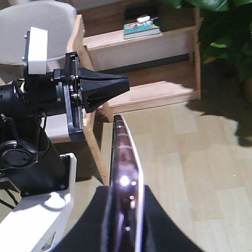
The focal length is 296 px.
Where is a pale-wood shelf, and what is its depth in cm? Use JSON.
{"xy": [153, 95], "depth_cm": 178.4}
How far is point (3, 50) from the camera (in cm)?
138.2
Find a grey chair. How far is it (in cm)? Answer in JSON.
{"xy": [21, 27], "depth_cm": 134.5}
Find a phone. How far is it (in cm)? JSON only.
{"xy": [123, 149], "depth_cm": 12.9}
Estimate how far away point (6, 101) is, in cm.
41.1
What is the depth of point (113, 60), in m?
1.91
